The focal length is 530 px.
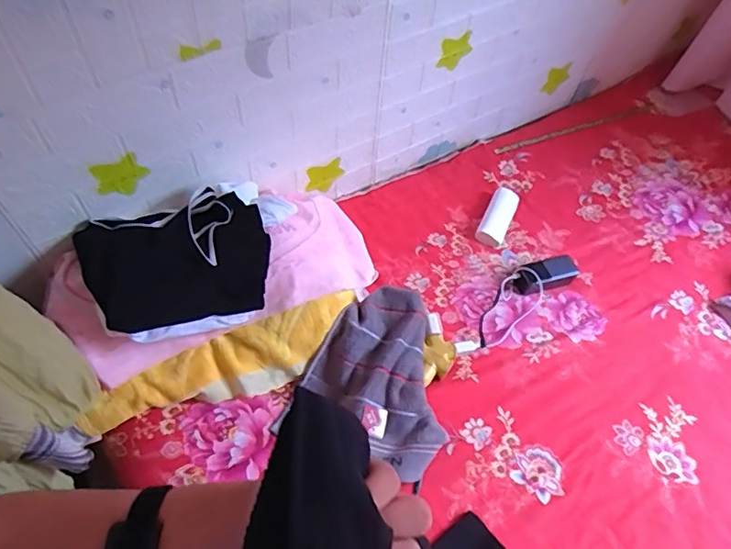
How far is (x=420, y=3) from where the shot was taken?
948mm

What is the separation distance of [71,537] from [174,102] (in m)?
0.656

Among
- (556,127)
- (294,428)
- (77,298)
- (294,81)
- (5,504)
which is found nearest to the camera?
(294,428)

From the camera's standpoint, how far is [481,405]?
3.292 ft

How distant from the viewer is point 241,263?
896mm

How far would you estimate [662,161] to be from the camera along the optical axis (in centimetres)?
141.4

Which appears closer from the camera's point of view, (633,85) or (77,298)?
(77,298)

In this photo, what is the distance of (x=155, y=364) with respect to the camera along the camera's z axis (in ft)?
2.885

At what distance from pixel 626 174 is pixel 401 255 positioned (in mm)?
611

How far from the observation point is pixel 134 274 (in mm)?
815

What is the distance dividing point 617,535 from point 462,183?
0.765 meters

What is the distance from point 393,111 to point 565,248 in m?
0.510

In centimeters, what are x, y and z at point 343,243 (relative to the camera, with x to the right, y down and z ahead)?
(-4.3, -5.9, 102.7)

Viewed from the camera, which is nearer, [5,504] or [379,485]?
[379,485]

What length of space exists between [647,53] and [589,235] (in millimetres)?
633

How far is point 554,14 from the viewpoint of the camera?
45.84 inches

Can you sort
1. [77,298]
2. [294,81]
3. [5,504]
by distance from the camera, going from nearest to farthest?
[5,504] < [77,298] < [294,81]

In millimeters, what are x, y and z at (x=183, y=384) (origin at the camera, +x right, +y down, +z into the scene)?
(-306, 184, 884)

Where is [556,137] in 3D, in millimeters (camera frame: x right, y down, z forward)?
(492, -354, 1397)

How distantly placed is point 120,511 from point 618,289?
113.3 cm

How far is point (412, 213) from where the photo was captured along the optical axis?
4.195 ft

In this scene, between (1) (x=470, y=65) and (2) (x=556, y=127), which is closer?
(1) (x=470, y=65)

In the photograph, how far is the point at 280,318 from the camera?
93.5 cm
